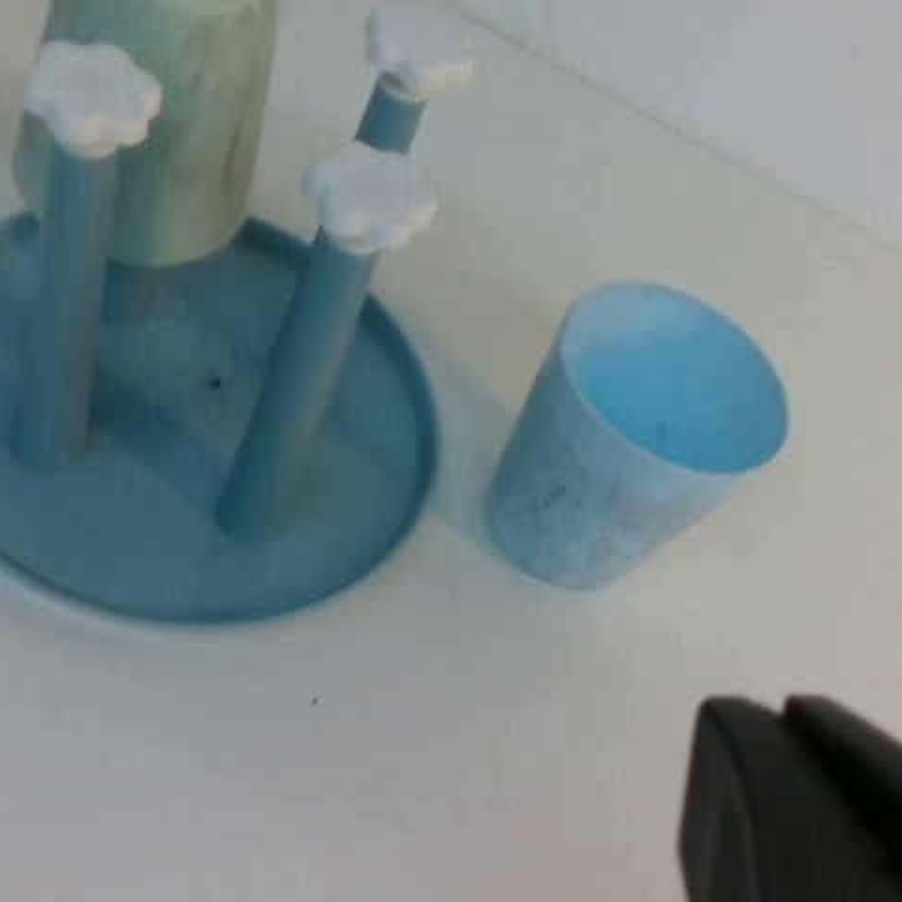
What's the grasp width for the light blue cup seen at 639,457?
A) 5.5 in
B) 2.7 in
B) 2.7 in
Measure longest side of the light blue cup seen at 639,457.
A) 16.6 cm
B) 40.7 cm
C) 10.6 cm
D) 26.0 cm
C) 10.6 cm
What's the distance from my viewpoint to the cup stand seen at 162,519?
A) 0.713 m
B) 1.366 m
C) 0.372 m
C) 0.372 m
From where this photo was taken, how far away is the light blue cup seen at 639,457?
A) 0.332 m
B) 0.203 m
A) 0.332 m
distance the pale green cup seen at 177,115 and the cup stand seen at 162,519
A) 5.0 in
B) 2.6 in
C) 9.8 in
A) 5.0 in
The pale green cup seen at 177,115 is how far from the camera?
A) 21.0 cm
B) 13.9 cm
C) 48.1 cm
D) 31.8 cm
D) 31.8 cm
